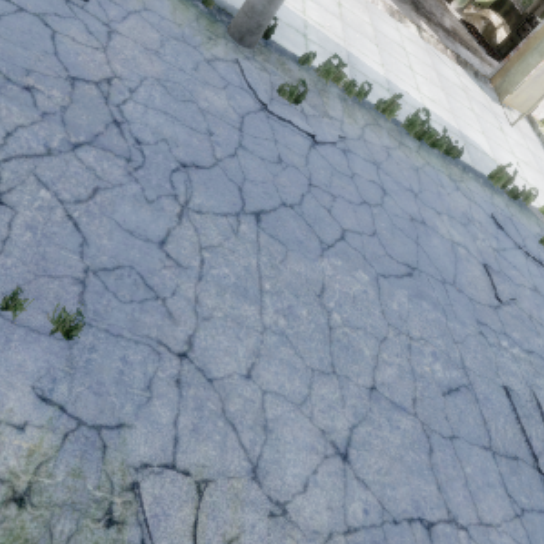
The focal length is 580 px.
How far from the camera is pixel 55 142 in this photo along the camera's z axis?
205 inches

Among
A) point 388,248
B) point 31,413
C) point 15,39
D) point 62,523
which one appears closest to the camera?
point 62,523

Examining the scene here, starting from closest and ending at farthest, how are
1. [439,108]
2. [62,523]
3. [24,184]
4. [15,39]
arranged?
[62,523] < [24,184] < [15,39] < [439,108]

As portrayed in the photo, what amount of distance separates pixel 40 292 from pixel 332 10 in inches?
403

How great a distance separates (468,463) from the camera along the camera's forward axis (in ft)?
19.1

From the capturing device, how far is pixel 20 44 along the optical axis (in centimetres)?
574

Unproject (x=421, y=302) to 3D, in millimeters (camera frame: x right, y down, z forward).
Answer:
(1828, 359, 7092)

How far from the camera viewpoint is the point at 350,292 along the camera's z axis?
21.0 feet

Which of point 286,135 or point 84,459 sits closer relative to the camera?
point 84,459

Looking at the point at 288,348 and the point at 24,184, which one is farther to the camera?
the point at 288,348

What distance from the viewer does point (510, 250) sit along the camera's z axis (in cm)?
970

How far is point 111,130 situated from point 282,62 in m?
4.07

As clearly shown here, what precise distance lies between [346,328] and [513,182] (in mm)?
7848

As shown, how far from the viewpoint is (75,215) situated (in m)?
4.86

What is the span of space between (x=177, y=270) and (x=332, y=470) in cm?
211

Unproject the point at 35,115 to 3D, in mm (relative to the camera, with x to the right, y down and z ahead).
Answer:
(-2145, -1436, 5277)

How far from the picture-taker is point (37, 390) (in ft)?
12.6

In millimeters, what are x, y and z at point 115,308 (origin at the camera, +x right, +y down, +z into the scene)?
(-1196, 266, 4539)

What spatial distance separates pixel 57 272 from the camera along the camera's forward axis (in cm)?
444

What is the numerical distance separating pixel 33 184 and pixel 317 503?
338cm

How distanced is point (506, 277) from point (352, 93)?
155 inches

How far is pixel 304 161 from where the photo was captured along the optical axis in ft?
24.8
